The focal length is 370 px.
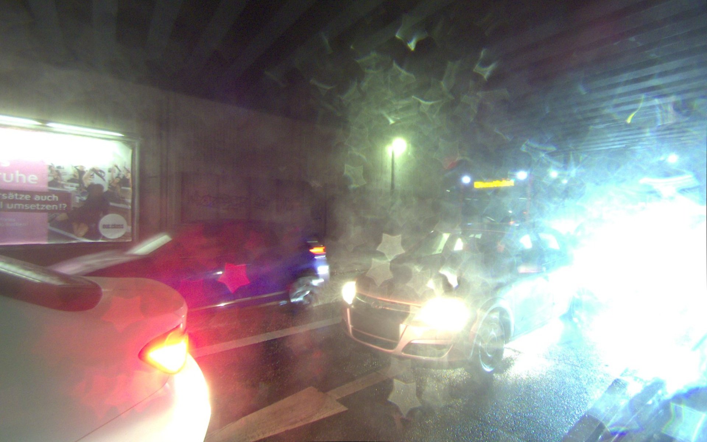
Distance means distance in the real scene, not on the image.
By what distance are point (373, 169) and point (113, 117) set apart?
9.61m

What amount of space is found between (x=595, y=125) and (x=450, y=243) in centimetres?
1348

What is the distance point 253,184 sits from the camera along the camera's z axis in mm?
12010

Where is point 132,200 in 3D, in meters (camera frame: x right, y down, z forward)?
(-5.68, -0.42, 9.57)

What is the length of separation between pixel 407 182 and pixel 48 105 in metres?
13.3

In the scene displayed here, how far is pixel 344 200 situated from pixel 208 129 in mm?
5786

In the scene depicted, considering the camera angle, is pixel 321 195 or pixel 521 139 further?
pixel 521 139

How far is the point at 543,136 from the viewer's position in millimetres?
17643

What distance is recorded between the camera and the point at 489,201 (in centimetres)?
1409

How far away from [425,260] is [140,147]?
8690mm

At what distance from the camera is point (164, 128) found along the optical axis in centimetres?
1021

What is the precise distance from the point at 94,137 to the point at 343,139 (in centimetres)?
831

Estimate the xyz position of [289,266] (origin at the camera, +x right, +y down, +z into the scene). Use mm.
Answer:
(-935, 755, 5759)

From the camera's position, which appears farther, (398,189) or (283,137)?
(398,189)

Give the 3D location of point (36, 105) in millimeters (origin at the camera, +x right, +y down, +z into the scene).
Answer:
(-7154, -2455, 8365)

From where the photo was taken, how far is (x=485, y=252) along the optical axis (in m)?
5.34

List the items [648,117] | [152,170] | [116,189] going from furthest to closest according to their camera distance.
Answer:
[648,117] > [152,170] > [116,189]

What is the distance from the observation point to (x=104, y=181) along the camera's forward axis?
30.1ft

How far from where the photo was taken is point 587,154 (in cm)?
2208

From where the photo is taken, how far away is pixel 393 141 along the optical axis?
16.7 m

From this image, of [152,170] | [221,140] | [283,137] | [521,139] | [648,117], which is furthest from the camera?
[521,139]

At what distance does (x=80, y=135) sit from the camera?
8843 mm

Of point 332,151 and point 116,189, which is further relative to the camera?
point 332,151
